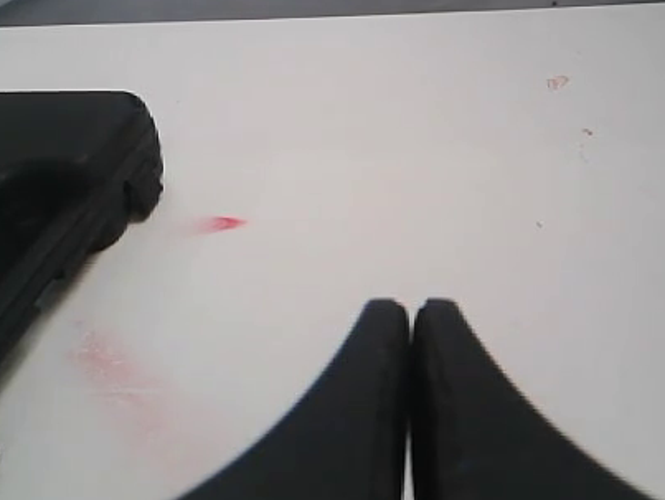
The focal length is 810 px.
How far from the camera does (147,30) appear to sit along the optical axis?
69.7 cm

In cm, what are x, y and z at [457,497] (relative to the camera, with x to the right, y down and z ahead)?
(1.0, 2.0, 6.7)

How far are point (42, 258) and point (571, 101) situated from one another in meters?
0.338

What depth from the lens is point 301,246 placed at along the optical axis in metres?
0.444

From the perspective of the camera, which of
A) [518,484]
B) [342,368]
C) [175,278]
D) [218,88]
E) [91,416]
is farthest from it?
[218,88]

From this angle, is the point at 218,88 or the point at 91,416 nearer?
the point at 91,416

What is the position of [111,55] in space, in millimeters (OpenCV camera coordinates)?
(-178, -158, 665)

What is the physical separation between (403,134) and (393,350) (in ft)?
1.416

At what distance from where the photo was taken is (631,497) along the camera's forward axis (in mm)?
65

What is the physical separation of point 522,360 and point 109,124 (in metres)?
0.256

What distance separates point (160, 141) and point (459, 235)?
0.224 meters

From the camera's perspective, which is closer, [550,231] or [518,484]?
[518,484]

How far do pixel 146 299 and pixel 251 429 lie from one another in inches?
4.21

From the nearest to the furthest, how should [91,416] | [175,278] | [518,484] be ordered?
[518,484] < [91,416] < [175,278]

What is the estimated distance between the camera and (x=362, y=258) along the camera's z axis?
0.431 metres

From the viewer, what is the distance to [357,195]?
47.4cm

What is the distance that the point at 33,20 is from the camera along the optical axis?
3.448 ft

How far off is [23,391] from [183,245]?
111mm

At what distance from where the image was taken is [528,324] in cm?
37.9

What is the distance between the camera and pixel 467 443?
0.253 ft

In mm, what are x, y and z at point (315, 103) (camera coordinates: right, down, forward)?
(-12, -103, 566)

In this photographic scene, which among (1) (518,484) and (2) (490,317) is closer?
(1) (518,484)

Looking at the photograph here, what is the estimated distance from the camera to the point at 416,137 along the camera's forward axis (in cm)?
51.5
